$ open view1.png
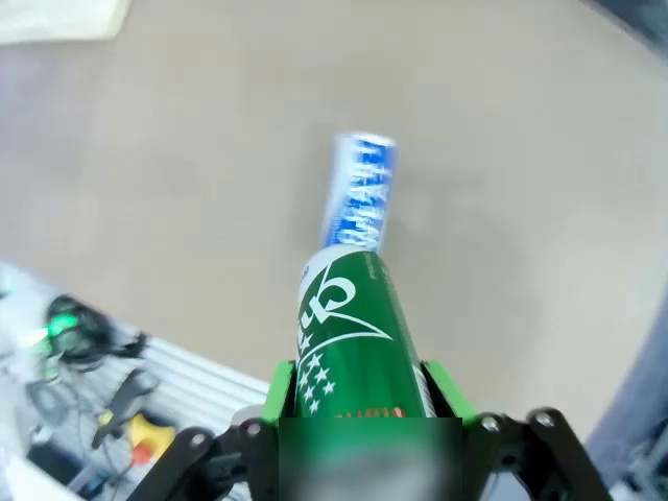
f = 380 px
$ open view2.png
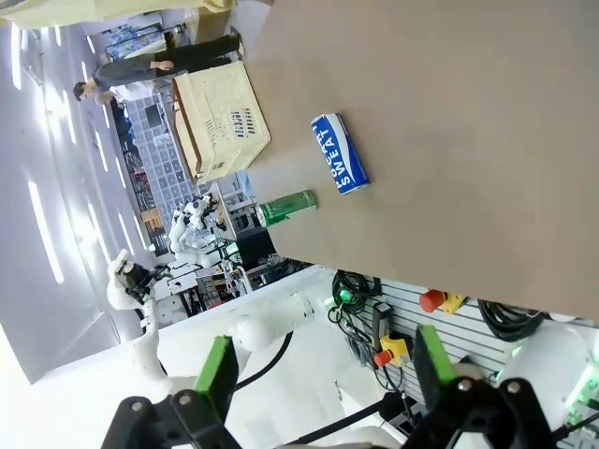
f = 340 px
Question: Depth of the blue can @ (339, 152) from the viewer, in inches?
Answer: 20.1

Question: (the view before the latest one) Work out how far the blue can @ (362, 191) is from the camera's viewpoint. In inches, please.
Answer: 13.1

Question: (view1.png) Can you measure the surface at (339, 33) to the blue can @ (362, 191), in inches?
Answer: 6.6

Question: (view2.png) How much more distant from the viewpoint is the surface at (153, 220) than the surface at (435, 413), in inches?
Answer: 173.4

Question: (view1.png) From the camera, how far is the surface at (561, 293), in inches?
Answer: 15.1

